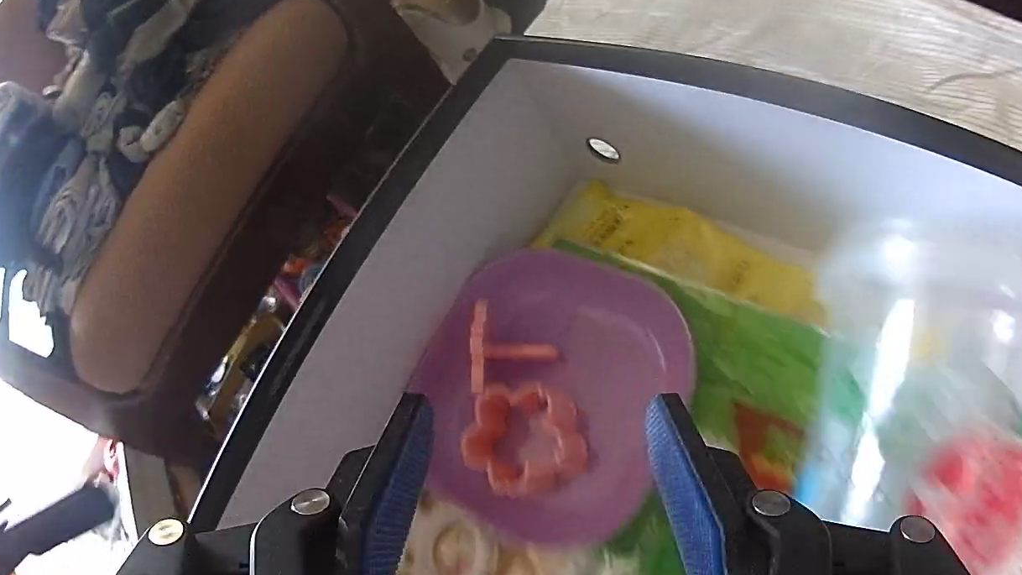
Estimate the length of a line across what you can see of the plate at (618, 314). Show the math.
Physical span: about 12.5 cm
Edges: (490, 524), (605, 264)
Span in the image = sqrt((605 - 490)^2 + (524 - 264)^2) = 284 px
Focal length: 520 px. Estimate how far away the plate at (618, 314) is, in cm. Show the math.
Depth = focal length * physical span / span in the image = 520 * 12.5 / 284 = 22.9 cm
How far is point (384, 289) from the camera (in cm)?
21.2
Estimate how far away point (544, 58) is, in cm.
21.1
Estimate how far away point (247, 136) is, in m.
0.63
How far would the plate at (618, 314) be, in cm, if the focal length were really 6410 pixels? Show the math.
Depth = focal length * physical span / span in the image = 6410 * 12.5 / 284 = 282.1 cm
